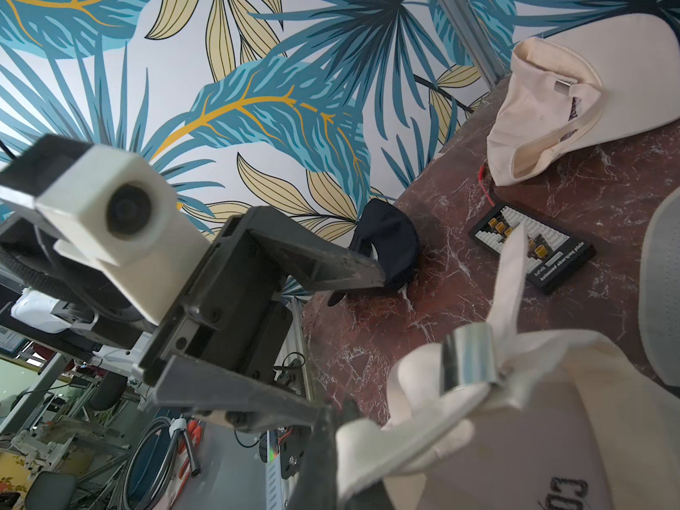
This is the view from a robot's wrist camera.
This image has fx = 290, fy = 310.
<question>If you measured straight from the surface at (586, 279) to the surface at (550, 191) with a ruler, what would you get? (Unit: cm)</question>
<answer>14.2cm.</answer>
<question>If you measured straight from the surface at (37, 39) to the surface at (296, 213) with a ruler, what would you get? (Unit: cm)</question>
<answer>54.1cm.</answer>
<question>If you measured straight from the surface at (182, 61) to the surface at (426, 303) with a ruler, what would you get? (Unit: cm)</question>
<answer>61.4cm.</answer>
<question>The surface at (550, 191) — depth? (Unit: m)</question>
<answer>0.401m.</answer>
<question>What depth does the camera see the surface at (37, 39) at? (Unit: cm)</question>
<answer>48.3cm.</answer>
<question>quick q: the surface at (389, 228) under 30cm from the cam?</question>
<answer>No.</answer>
